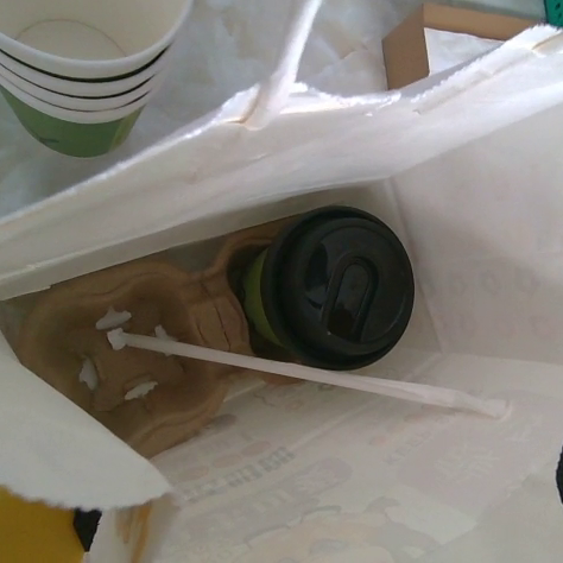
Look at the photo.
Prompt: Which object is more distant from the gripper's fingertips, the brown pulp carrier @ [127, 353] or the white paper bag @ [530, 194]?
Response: brown pulp carrier

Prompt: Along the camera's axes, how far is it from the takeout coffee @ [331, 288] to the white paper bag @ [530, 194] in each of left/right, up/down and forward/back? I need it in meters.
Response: right by 0.088, up by 0.042, back by 0.029

